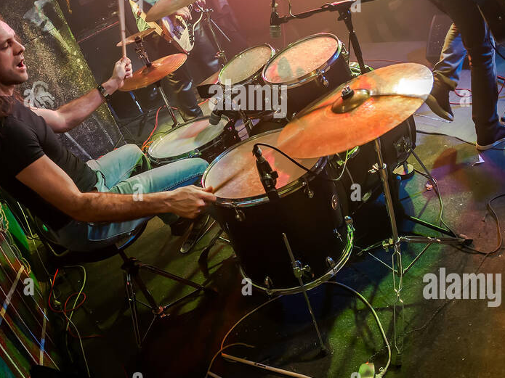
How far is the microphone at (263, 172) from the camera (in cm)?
217.2
